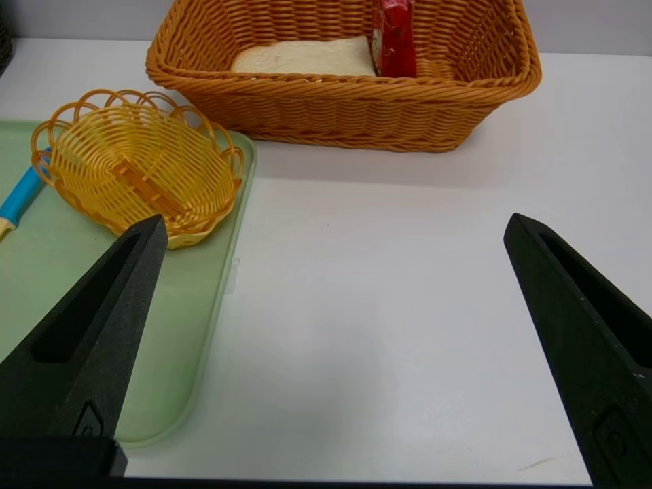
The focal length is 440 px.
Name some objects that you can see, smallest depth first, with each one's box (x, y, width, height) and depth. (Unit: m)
red snack package: [372, 0, 44, 77], 0.364 m
yellow wicker basket: [31, 90, 213, 159], 0.372 m
brown wicker basket: [147, 0, 394, 151], 0.401 m
bread slice: [232, 36, 143, 40], 0.412 m

